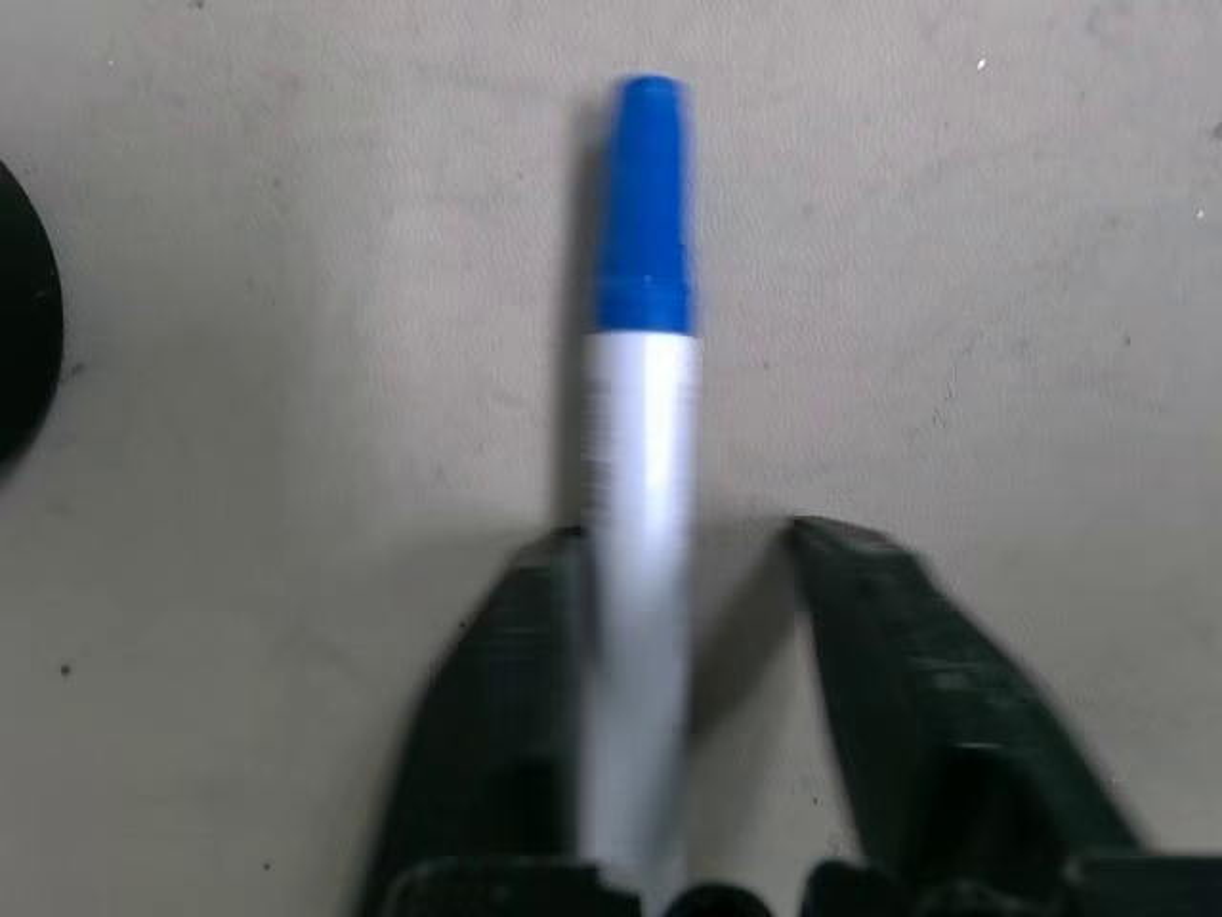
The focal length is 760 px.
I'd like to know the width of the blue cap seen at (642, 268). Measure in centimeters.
1.0
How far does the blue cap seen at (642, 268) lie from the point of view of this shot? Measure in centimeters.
9.8
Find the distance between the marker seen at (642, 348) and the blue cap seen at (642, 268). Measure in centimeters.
1.0
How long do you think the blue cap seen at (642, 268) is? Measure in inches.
1.3
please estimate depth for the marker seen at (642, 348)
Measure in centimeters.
9.8
